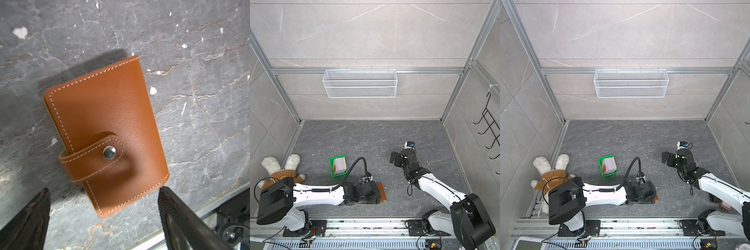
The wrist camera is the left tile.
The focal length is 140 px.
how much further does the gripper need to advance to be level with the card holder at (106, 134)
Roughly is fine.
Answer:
1 inch
